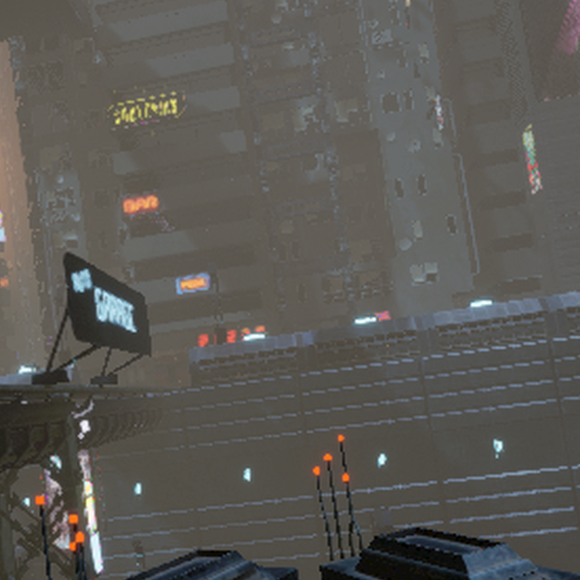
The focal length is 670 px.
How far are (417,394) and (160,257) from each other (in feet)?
65.5

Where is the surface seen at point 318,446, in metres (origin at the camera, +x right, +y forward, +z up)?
(1.26, 33.10, -7.86)

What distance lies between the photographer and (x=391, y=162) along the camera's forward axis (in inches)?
1897

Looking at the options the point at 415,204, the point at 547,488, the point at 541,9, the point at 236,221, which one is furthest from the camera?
the point at 541,9

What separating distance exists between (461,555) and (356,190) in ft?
158

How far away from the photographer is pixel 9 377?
114 ft

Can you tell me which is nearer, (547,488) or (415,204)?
(547,488)

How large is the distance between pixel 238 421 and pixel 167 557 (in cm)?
779

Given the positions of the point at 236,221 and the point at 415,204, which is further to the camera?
the point at 415,204

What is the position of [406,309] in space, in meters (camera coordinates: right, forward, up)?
(7.54, 46.66, -1.57)

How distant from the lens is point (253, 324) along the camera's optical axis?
4664cm

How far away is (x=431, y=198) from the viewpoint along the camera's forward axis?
47.8 m

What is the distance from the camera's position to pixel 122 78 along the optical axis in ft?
152

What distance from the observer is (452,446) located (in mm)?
33162

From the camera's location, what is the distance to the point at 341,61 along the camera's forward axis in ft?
162

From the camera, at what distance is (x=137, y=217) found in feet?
147

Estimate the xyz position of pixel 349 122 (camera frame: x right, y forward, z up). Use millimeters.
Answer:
(3779, 48795, 11282)

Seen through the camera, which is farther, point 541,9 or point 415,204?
point 541,9

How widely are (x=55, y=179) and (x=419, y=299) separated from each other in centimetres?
2652

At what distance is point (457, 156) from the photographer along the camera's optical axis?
165 ft

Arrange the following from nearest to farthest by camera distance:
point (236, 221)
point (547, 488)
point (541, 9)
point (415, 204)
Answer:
point (547, 488) < point (236, 221) < point (415, 204) < point (541, 9)

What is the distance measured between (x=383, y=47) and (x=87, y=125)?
2150 cm

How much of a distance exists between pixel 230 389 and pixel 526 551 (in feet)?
52.5
